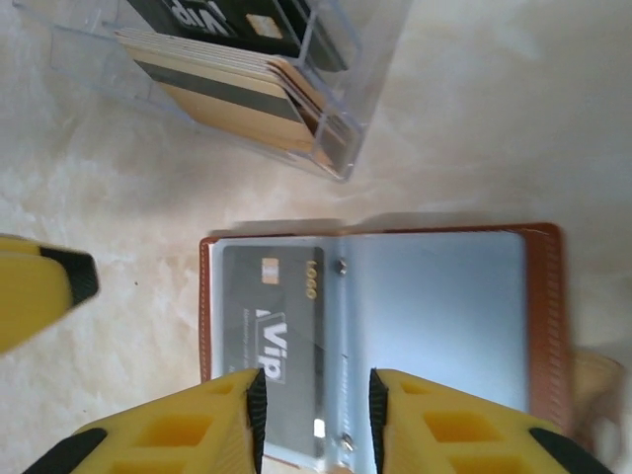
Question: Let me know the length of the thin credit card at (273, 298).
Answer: approx. 8cm

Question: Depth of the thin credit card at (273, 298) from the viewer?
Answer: approx. 17cm

